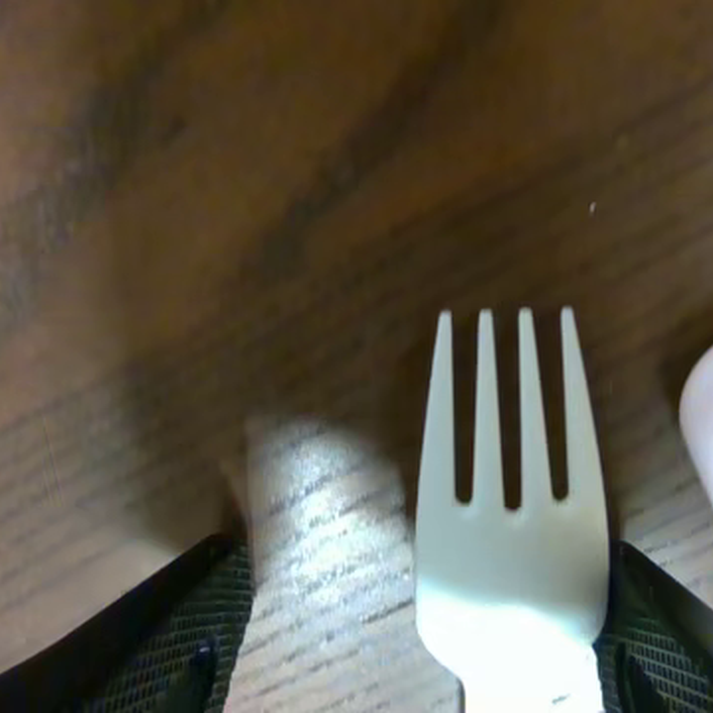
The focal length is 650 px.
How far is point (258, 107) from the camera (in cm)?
7.3
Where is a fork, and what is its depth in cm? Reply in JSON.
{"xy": [511, 565], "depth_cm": 8.4}
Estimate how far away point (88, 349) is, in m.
0.084
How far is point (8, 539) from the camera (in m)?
0.094
